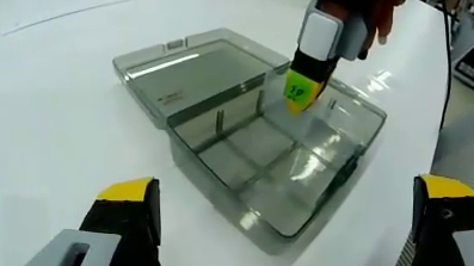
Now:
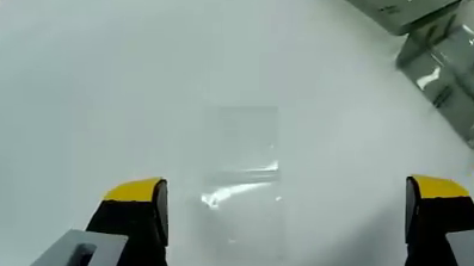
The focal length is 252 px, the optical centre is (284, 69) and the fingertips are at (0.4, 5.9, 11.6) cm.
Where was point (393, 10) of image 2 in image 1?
[175, 97]
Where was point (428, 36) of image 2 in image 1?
[218, 123]
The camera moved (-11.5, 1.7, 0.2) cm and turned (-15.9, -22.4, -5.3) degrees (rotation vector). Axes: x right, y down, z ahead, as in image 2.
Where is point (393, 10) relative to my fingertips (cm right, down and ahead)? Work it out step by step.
Match in image 1: (175, 97)
Lens distortion: too large to triangulate
Estimated depth ≈ 22.2 cm
Right of the camera ≈ 10.5 cm
Down from the camera ≈ -5.8 cm
Offset = (right, down, depth) − fingertips = (10.5, -5.8, 22.2) − (0.4, 5.9, 11.6) = (10.1, -11.7, 10.6) cm
Between the fingers? no
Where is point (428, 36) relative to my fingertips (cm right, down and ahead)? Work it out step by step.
Match in image 1: (218, 123)
Lens distortion: too large to triangulate
Estimated depth ≈ 21.9 cm
Right of the camera ≈ 14.2 cm
Down from the camera ≈ -3.3 cm
Offset = (right, down, depth) − fingertips = (14.2, -3.3, 21.9) − (0.4, 5.9, 11.6) = (13.8, -9.2, 10.3) cm
Between the fingers? no
